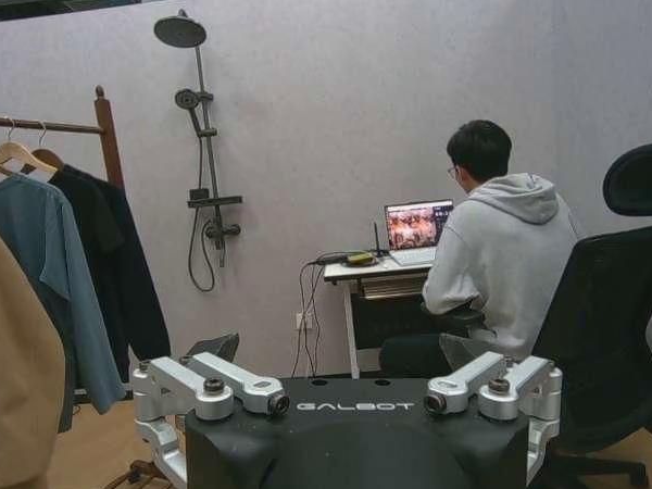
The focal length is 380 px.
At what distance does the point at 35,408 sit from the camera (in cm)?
82.5

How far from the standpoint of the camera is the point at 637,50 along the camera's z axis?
145.4 cm

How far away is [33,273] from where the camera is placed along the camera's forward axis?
1005mm

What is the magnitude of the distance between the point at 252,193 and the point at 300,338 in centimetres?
84.1

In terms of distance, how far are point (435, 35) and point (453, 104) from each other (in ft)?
1.218

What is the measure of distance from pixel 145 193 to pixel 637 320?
7.092ft

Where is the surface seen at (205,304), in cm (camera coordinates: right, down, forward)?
(-66.7, 33.4, 212.3)

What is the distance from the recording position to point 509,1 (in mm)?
1903

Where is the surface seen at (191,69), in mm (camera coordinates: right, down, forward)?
(-704, -925, 1939)

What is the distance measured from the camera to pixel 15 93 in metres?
1.982

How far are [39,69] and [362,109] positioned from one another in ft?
5.710

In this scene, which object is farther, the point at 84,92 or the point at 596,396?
the point at 84,92

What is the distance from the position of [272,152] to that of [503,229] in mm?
1295

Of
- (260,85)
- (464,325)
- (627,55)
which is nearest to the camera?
(464,325)

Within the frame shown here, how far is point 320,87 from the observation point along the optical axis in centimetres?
194.6

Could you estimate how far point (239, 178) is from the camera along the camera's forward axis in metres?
2.018

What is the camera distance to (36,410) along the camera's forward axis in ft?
2.714

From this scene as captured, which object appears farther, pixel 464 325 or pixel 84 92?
pixel 84 92

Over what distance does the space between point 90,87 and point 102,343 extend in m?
1.566

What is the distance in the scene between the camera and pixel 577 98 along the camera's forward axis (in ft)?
5.947

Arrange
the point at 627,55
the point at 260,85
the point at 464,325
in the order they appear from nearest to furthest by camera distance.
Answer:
the point at 464,325 → the point at 627,55 → the point at 260,85

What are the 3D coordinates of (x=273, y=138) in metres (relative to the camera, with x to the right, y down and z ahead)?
(-0.277, -0.565, 1.985)

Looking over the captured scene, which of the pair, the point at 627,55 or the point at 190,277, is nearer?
the point at 627,55
